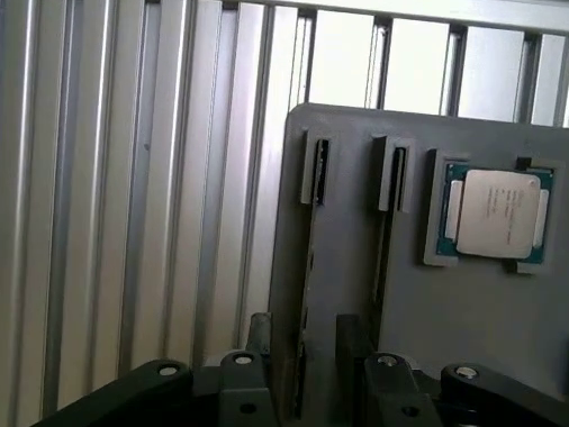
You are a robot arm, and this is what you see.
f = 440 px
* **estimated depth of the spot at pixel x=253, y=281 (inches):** 9.3
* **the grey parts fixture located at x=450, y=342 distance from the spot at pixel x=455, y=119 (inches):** 4.6
